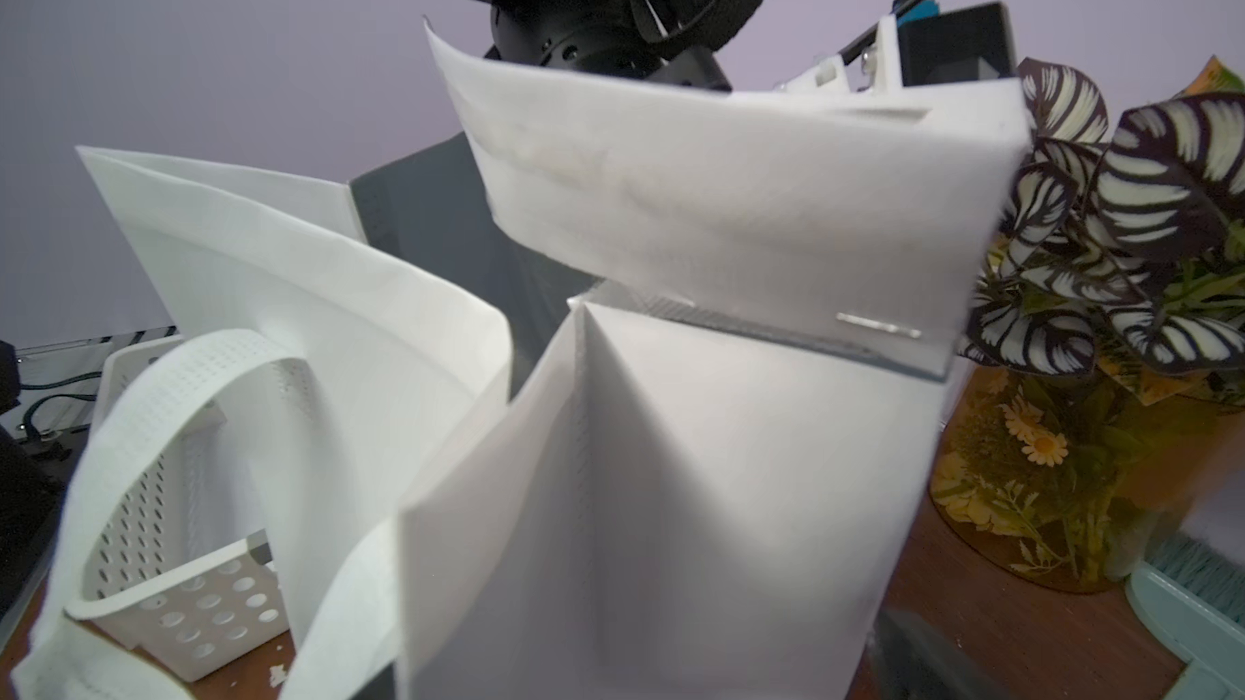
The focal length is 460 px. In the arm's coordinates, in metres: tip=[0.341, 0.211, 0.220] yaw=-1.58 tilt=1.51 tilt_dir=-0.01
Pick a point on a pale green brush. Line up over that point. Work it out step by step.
Pale green brush: at (1204, 636)
Going straight down, the gripper lands: below the picture
Offset right in the picture: about 0.354 m
Offset up in the picture: about 0.124 m
Picture right, in the arm's axes = (cos(yaw), sin(yaw)) = (cos(-1.58), sin(-1.58)) = (-0.009, -1.000)
Picture up, in the arm's axes = (-sin(yaw), cos(yaw)) = (1.000, -0.009)
Move = offset right * picture right + offset up * picture up = 0.354 * (-0.009, -1.000) + 0.124 * (1.000, -0.009) = (0.121, -0.355) m
Target = tip + move = (0.341, 0.211) + (0.121, -0.355) = (0.462, -0.144) m
Length of the move = sqrt(0.121^2 + (-0.355)^2) = 0.375 m
Lined up before moving (within 0.02 m)? 0.375 >= 0.02, so no
